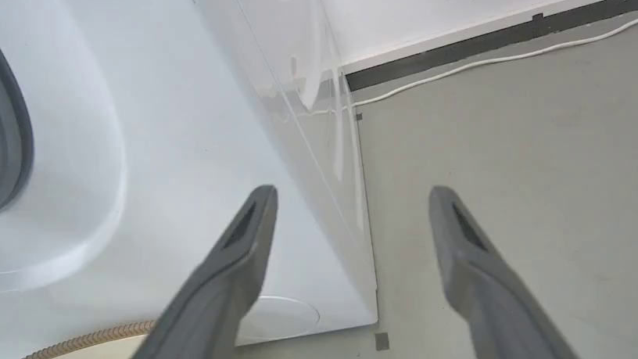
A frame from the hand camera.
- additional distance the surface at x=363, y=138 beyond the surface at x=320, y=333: 0.231 meters
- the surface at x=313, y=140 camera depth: 0.352 meters
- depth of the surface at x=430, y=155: 0.642 meters
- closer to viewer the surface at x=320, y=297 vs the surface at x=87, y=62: The surface at x=87, y=62
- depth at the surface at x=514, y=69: 0.709 meters
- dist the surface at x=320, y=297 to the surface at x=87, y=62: 0.291 meters
